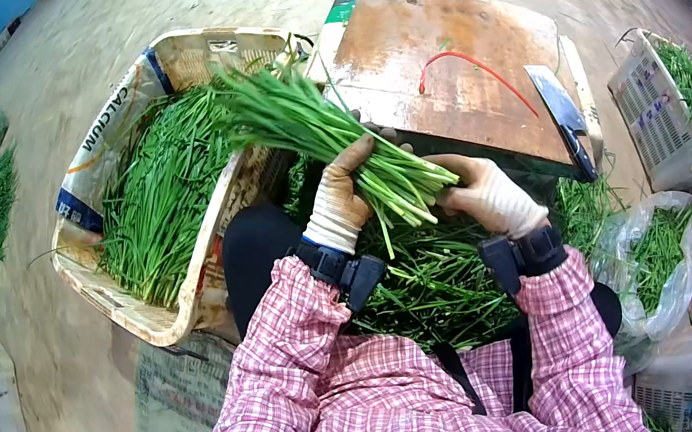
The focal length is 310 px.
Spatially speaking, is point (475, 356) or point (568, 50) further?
point (568, 50)

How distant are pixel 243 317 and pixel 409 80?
1.539 ft

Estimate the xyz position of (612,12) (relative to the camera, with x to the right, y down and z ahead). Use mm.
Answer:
(1994, -1600, 1305)

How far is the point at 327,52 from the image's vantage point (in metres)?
0.53

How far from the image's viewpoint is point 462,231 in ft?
1.90

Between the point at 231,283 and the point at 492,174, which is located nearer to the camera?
the point at 492,174

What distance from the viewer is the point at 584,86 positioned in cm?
52.5

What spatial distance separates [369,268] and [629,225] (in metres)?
0.81

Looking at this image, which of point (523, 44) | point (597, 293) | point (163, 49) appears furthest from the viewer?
point (163, 49)

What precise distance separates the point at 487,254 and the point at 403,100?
0.986 ft

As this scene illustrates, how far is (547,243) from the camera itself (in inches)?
11.11

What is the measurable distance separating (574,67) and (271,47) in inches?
29.16

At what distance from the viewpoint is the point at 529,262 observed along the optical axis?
11.68 inches

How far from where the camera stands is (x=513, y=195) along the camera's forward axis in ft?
0.97

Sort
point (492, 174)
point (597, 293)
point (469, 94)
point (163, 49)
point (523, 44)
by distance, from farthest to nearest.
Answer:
point (163, 49) > point (523, 44) > point (469, 94) > point (597, 293) > point (492, 174)

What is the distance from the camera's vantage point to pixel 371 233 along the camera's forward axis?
2.201 ft

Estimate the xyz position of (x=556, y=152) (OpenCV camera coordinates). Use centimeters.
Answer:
(37.7, -11.4, 45.6)

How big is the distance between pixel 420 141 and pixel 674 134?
3.513 ft

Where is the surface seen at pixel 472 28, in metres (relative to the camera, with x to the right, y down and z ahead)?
(0.269, -0.423, 0.556)

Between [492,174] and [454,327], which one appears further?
[454,327]

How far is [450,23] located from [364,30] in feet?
0.65

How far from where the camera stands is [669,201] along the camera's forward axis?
1.929ft

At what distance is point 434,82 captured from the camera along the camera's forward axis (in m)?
0.50
